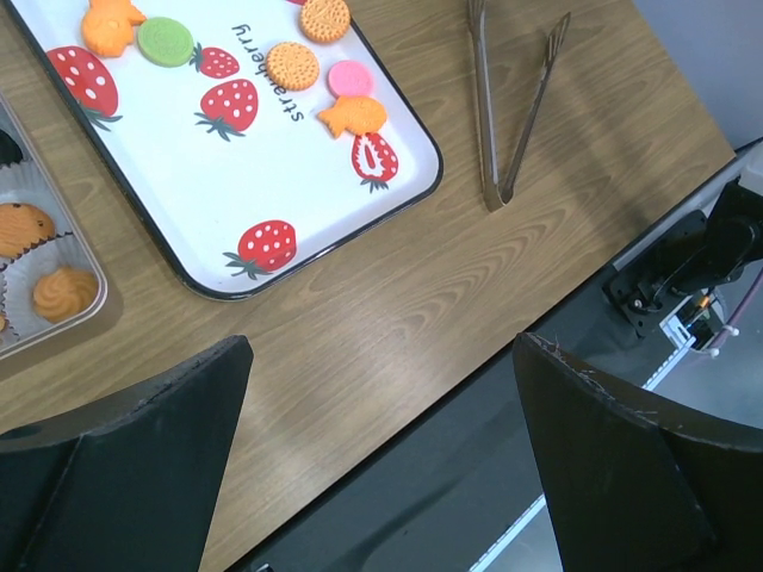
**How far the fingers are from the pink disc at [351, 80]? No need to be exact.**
About 37 centimetres straight-line.

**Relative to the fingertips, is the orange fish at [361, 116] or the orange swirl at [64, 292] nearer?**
closer: the orange swirl

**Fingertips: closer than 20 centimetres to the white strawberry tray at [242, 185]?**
No.

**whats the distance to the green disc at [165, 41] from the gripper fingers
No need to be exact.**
The green disc at [165, 41] is 39 centimetres away.

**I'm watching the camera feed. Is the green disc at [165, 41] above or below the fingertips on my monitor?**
The green disc at [165, 41] appears above the fingertips in the picture.

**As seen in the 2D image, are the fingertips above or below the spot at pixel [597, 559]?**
In the 2D image, the fingertips are above the spot at pixel [597, 559].

